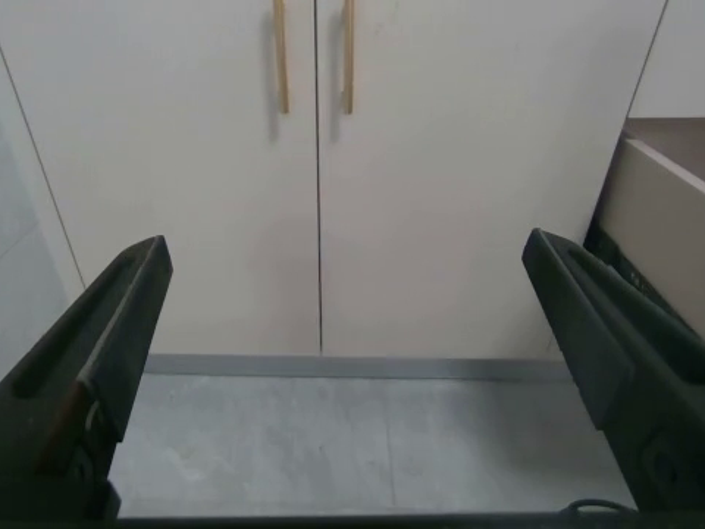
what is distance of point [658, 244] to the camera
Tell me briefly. Its depth is about 63.5 cm.
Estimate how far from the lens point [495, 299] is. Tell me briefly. 83.8 cm, roughly.
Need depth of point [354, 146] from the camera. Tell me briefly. It's roughly 66.9 cm from the lens.
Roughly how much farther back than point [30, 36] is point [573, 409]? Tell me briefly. That's about 41.1 cm.
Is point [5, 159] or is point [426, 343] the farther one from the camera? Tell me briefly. Point [426, 343] is further.
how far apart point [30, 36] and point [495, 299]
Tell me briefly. roughly 77.5 cm
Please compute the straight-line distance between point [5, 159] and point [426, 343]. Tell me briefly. ~73.2 cm
